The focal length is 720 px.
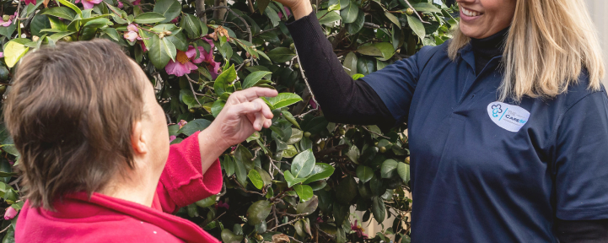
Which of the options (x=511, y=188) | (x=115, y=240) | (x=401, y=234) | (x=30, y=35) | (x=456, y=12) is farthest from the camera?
(x=401, y=234)

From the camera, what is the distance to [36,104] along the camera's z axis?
3.28 ft

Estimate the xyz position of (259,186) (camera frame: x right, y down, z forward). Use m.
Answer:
(-0.10, 0.14, 1.53)

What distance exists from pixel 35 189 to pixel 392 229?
1.61 meters

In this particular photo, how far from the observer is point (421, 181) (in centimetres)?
152

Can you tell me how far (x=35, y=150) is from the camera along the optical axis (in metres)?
1.04

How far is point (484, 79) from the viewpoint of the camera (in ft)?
4.96

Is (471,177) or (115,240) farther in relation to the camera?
(471,177)

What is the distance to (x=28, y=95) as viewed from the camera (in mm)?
1019

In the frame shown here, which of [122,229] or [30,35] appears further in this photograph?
[30,35]

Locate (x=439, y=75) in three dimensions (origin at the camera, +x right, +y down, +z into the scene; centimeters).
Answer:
(31, -10, 162)

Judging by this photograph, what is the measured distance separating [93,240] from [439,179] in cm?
72

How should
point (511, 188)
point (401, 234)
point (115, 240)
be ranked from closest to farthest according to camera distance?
point (115, 240) → point (511, 188) → point (401, 234)

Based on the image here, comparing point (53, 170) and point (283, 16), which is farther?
point (283, 16)

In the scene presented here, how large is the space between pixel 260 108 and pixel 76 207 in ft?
1.46

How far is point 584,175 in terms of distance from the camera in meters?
1.34

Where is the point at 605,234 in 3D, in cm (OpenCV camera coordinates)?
(59, 22, 137)

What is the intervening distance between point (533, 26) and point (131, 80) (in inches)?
32.9

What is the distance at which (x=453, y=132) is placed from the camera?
1457mm

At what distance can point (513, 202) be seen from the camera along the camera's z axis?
139 centimetres

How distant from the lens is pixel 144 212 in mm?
1050

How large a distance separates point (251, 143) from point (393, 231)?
1.04 meters

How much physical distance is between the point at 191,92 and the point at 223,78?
18cm
